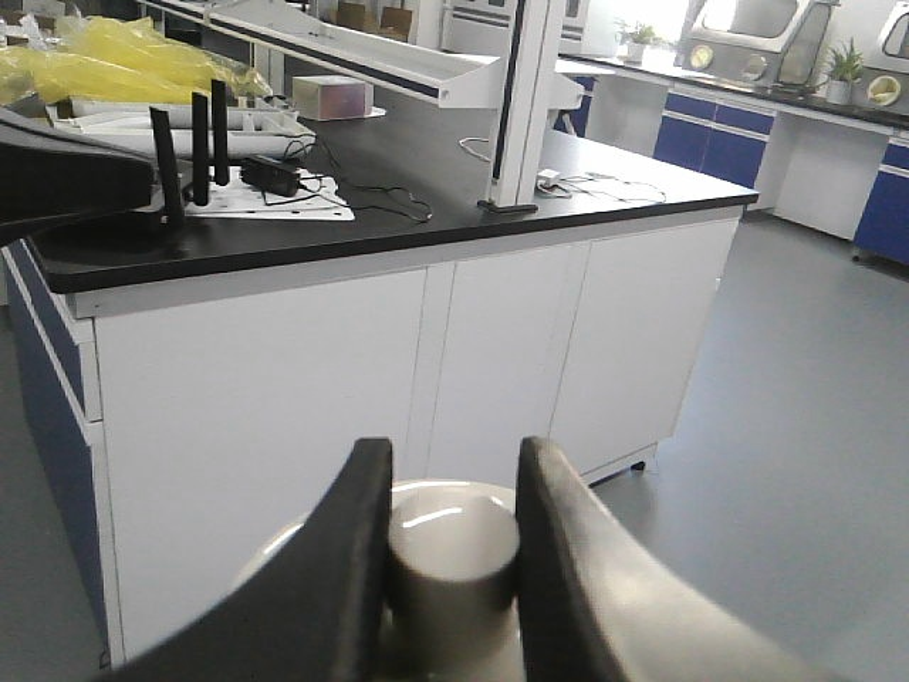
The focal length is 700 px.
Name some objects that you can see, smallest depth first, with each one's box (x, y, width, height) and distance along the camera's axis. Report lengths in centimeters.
- black power adapter: [240, 155, 60, 42]; 117.3 cm
- yellow plastic bag: [0, 47, 193, 57]; 141.2 cm
- yellow plastic bag: [64, 17, 207, 80]; 155.1 cm
- small cardboard box: [291, 75, 83, 46]; 180.1 cm

